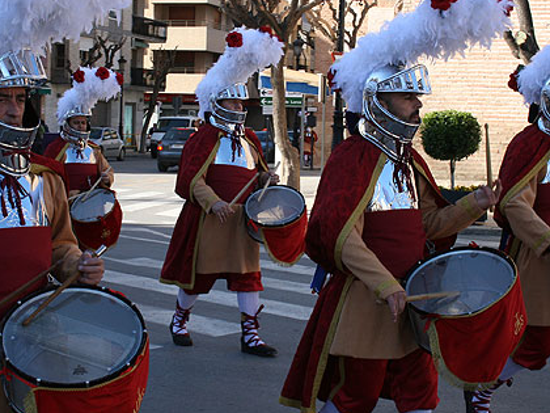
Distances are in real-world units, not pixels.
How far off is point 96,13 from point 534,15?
1887 cm

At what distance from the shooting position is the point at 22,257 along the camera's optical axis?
348 centimetres

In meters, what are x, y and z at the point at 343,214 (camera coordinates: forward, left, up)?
(4.05, -0.31, -0.03)

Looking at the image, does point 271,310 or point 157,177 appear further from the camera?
point 157,177

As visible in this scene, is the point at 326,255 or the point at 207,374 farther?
the point at 207,374

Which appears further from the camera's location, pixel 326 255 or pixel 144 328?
pixel 326 255

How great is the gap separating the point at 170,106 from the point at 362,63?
207ft

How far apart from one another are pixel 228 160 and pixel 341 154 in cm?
303

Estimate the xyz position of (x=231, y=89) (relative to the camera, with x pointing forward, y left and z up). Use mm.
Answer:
(7383, 357, 949)

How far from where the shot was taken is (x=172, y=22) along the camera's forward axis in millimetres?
66605

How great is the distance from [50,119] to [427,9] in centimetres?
4442

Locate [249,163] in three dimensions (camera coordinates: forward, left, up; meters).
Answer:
(7.28, 0.20, 0.35)

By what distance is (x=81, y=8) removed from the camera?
11.4ft

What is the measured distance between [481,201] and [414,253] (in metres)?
0.39

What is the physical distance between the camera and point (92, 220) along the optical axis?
797cm

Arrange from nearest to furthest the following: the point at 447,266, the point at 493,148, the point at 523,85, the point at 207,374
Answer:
the point at 447,266 < the point at 523,85 < the point at 207,374 < the point at 493,148

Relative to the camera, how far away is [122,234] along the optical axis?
1449cm

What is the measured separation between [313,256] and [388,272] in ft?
1.58

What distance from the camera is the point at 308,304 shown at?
8840 millimetres

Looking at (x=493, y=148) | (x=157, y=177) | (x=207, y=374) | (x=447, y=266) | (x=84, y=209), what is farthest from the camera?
(x=157, y=177)

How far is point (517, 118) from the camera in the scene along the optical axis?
21.2 metres

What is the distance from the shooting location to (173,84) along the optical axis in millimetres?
65418

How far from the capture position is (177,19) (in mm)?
66853
